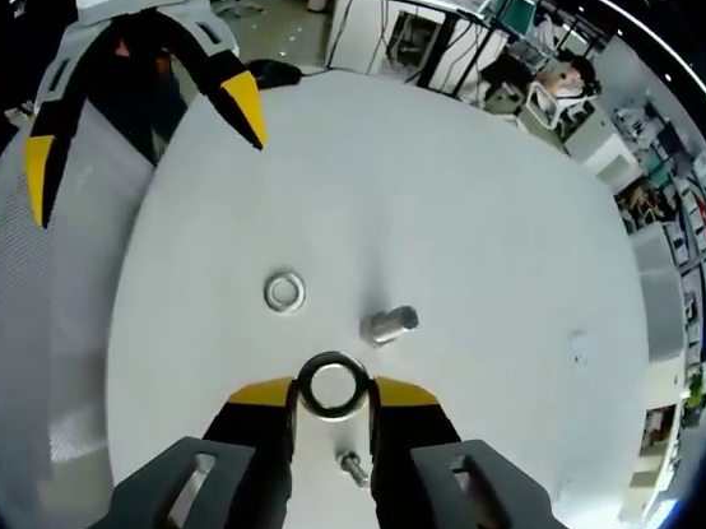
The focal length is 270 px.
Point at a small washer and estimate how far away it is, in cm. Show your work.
Position in the image: (284, 293)
Opposite edges: (264, 292), (305, 292)
Span in pixels = 305 - 264 = 41 px
Real span ≈ 3.6 cm
Distance from the camera = focal length · real span / span in pixels = 270 · 3.6 / 41 = 23.7 cm
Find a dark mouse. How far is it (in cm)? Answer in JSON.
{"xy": [270, 74], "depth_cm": 32.3}
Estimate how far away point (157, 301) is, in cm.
21.3
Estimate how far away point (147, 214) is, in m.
0.243
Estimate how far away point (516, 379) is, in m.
0.232
